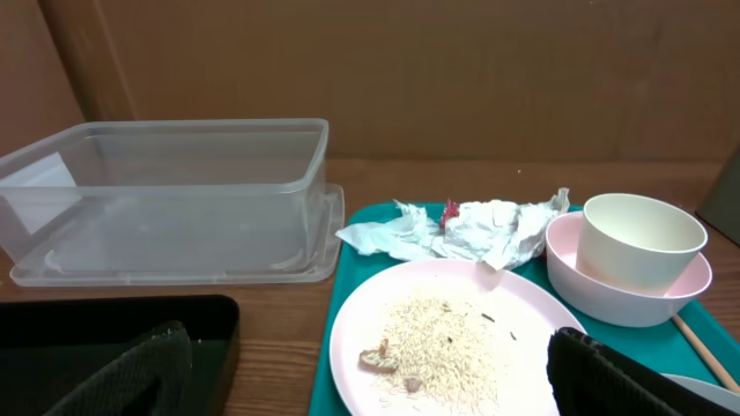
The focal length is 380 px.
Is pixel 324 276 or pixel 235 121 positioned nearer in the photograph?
pixel 324 276

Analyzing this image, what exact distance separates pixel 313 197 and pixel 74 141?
31.5 cm

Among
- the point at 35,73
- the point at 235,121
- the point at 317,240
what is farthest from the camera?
the point at 35,73

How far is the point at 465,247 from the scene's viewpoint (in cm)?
36.1

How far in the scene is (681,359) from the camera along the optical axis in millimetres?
273

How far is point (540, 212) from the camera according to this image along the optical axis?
0.37 metres

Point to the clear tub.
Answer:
[175, 197]

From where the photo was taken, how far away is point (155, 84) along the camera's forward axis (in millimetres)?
580

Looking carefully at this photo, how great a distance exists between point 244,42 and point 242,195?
13.01 inches

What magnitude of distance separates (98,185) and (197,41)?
9.55 inches

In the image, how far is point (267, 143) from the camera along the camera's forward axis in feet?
1.56

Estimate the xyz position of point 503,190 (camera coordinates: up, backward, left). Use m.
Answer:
(0.026, -0.509, -0.180)

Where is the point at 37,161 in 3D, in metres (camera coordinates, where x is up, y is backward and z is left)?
(0.052, -0.398, 0.358)

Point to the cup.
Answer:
(642, 236)

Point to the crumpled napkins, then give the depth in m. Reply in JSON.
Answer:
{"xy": [468, 232], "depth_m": 0.364}

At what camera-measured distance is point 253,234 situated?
0.34 meters

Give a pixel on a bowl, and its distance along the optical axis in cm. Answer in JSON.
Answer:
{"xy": [624, 294], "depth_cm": 26.7}

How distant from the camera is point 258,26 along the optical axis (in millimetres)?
522

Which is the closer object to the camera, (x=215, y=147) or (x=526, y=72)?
(x=215, y=147)

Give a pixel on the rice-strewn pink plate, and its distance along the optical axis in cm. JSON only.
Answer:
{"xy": [445, 336], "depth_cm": 29.1}

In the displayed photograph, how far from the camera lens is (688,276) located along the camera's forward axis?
277 millimetres

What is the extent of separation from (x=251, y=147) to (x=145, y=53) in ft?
0.82
